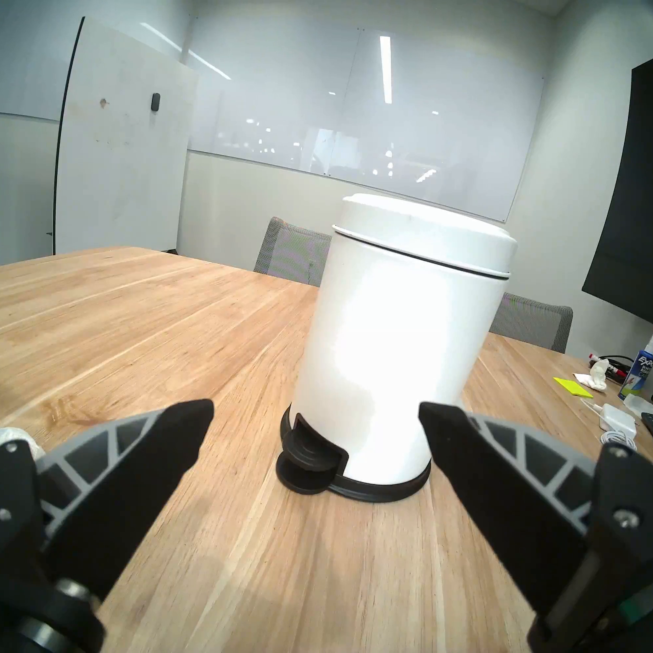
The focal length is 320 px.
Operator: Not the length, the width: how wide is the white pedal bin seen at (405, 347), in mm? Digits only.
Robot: 150
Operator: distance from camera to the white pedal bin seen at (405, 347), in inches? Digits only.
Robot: 9.8
